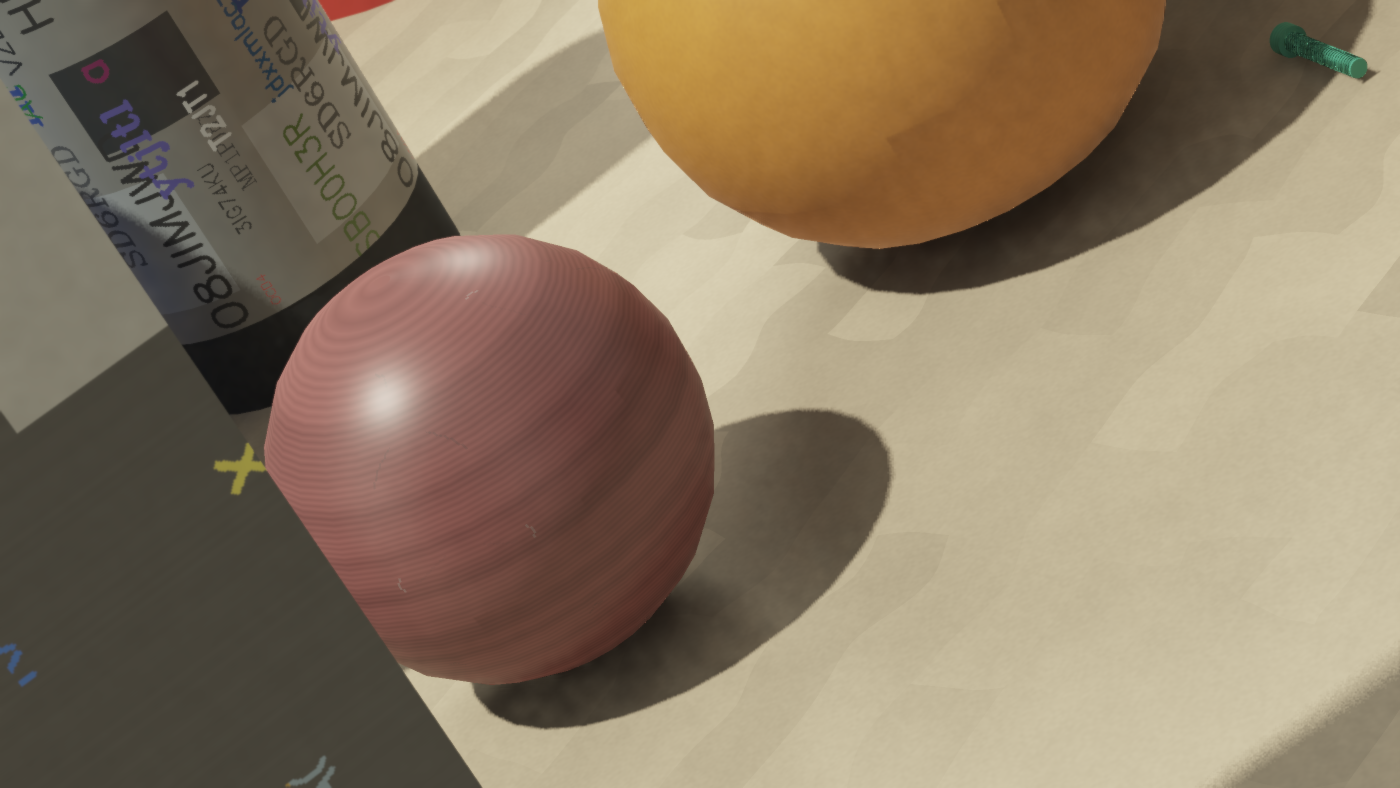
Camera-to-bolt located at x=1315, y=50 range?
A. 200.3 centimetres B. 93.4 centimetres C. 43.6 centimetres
C
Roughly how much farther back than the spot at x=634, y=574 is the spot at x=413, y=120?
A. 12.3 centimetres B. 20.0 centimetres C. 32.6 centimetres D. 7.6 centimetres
B
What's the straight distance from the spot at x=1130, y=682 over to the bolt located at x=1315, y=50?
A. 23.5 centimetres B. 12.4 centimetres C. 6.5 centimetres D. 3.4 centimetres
B
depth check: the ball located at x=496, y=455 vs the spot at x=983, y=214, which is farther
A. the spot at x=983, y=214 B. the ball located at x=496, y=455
A
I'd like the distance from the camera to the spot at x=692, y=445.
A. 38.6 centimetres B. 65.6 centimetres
A
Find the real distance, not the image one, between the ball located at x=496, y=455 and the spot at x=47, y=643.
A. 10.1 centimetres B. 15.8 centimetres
B
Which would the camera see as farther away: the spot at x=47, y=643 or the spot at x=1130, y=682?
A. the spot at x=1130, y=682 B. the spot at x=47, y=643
A
